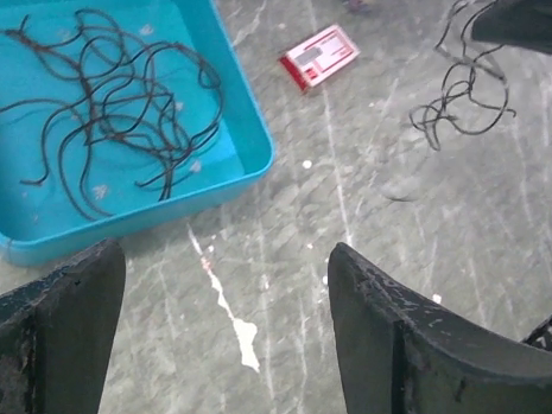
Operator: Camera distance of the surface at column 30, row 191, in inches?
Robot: Approx. 12.8 in
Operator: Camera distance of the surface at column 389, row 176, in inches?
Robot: Approx. 18.1 in
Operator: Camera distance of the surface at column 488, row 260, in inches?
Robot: Approx. 19.0 in
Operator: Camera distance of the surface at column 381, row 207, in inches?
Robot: Approx. 17.6 in
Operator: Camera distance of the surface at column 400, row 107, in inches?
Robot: Approx. 19.2 in
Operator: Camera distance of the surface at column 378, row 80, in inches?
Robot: Approx. 19.1 in
